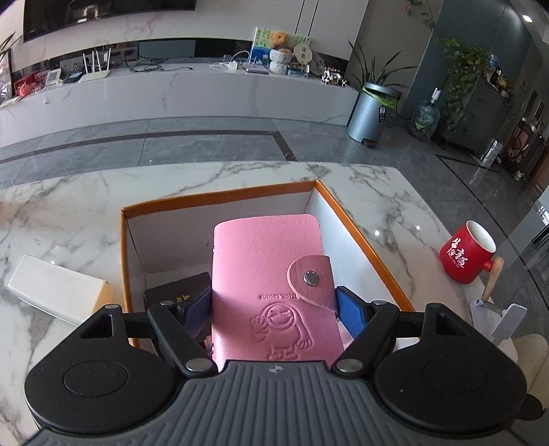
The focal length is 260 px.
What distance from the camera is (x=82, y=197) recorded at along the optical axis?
0.334 metres

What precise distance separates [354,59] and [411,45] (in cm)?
59.7

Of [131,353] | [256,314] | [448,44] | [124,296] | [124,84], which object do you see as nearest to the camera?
[131,353]

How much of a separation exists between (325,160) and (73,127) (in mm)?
1544

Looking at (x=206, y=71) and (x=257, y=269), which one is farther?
(x=206, y=71)

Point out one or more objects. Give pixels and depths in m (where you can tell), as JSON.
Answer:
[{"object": "small black box", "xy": [178, 284], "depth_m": 0.245}, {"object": "orange-rimmed white box", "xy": [219, 197], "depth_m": 0.239}, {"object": "pink leather card holder", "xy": [264, 254], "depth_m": 0.135}, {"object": "white carton", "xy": [55, 288]}, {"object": "red mug", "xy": [468, 252], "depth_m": 0.338}]

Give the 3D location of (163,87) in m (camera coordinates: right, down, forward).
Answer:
(-0.630, -0.805, 1.197)

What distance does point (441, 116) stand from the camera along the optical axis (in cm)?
197.2

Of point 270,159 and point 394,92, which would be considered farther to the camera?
point 394,92

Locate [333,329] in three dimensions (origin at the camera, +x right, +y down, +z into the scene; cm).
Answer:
(2.7, 4.7, 11.2)

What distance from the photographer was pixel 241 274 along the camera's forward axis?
0.128 meters

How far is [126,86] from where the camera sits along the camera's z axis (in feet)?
3.619

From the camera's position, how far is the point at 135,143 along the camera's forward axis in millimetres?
1117

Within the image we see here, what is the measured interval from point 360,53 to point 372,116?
0.575 metres

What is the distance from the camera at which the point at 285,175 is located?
1.555 feet

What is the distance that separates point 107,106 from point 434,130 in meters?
2.645

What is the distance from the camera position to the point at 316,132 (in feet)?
5.107

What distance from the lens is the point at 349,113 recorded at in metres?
1.670
